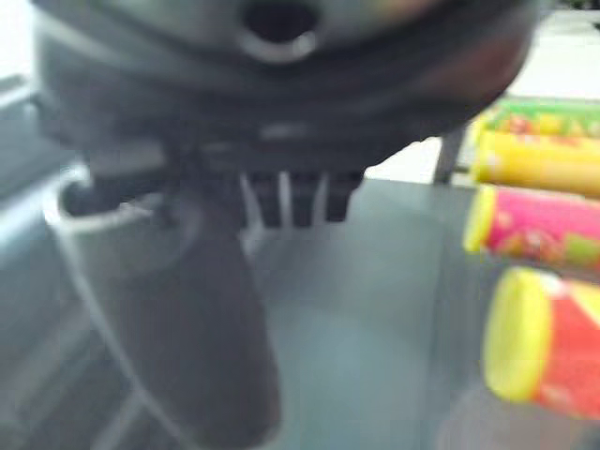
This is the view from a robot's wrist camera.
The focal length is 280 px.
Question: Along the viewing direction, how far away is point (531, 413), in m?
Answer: 0.284

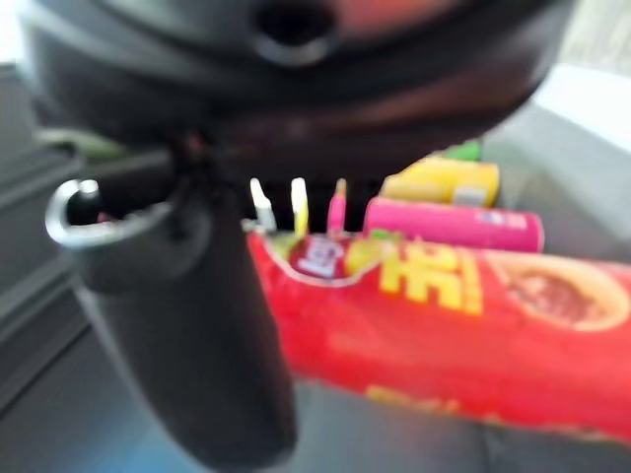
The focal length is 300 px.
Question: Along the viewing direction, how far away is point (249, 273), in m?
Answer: 0.070

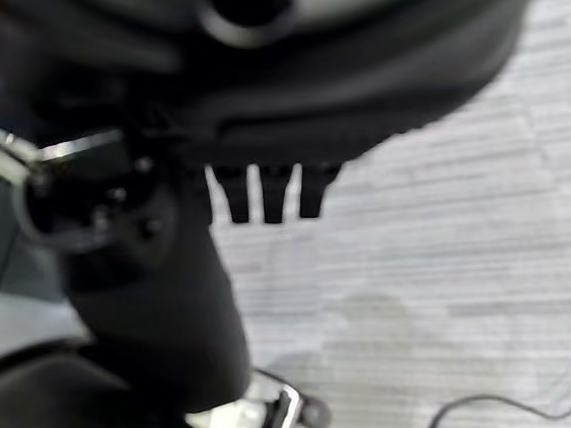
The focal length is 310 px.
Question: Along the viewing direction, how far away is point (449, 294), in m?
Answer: 0.623

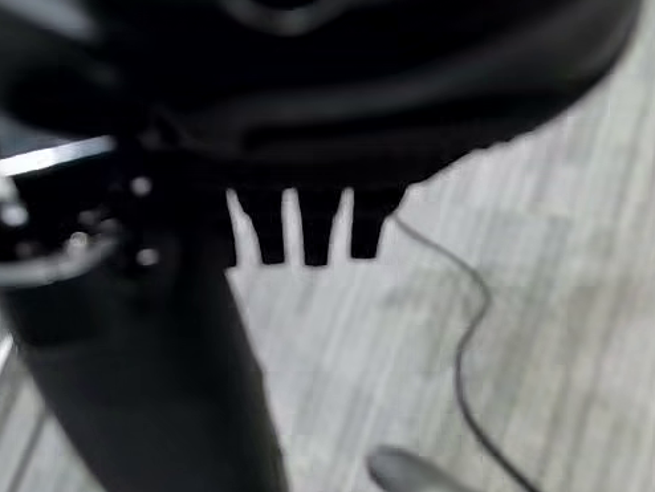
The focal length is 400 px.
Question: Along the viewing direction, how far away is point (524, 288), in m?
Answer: 0.638

